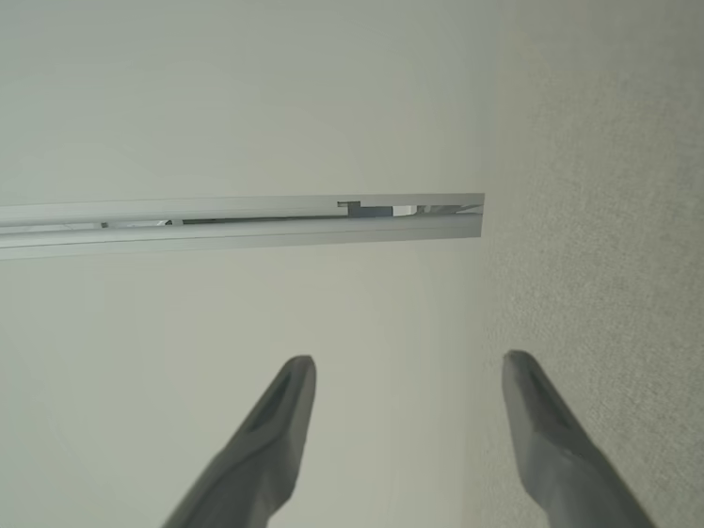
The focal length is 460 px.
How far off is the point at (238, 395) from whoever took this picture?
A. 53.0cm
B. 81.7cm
B
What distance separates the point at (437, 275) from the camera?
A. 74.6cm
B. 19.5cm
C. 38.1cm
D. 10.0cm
A
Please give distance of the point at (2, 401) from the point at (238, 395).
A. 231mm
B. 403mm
B
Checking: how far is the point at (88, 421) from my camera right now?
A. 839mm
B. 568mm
A
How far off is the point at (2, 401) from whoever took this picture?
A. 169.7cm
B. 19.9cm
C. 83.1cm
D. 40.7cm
C
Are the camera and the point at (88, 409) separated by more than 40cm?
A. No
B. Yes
B
